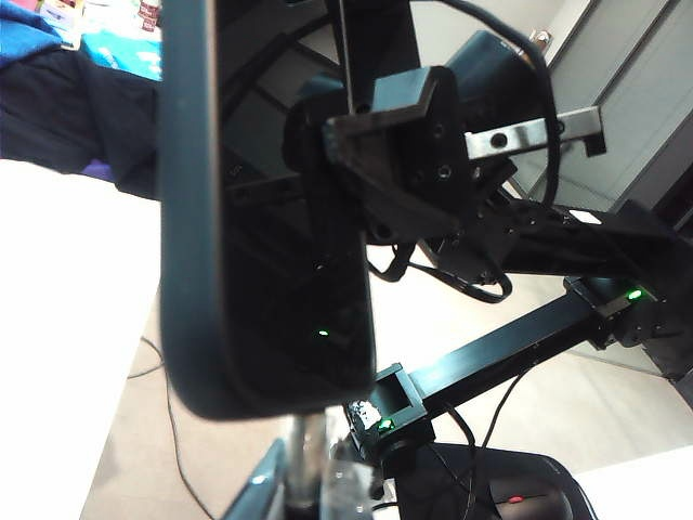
Operator: Estimate, in the real 3D scene, the distance from the surface at [91, 263] to the surface at [559, 492].
Robot: 0.67 m
Operator: How far is the surface at [658, 63] from me, looking through this camera?
Robot: 3.28 m
Operator: The surface at [623, 453] from the surface at [136, 468], distance?
Robot: 2.08 m
Operator: camera distance: the surface at [587, 303] less than the surface at [659, 102]?
Robot: Yes
Operator: From where this photo was taken, how far away is the surface at [559, 492]?
Robot: 0.65 m
Operator: I'm wondering how far the surface at [659, 102] is from the surface at [587, 303].
Robot: 3.48 m
